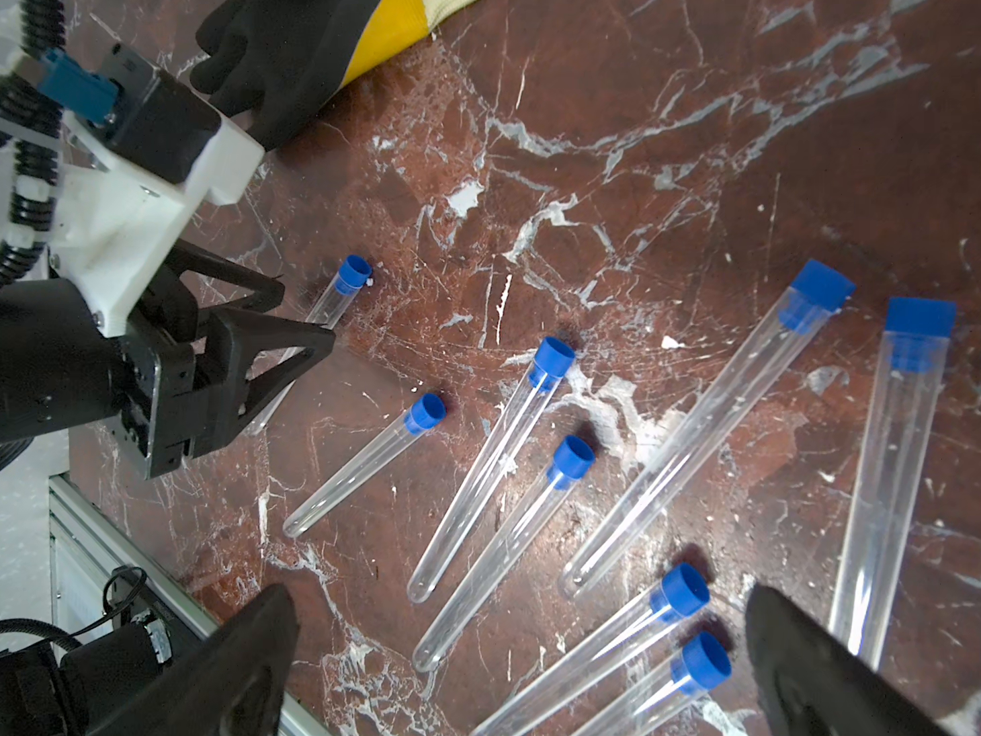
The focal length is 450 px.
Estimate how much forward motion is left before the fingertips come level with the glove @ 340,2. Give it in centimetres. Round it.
Around 21 cm forward.
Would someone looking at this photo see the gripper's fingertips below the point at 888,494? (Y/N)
Y.
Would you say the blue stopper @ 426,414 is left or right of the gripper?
Left, judging by the image.
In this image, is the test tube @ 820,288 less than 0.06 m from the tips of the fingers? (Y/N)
N
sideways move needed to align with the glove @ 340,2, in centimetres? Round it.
Just about 9 cm left.
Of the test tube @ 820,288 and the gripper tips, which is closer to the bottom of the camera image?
The gripper tips are nearer the bottom of the camera image than the test tube @ 820,288.
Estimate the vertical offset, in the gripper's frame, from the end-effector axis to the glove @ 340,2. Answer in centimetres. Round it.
You'd move 13 cm up.
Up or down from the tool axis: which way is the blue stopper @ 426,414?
The gripper should go down.
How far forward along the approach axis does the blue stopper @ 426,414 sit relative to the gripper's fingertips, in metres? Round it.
That'd be 0.13 m.
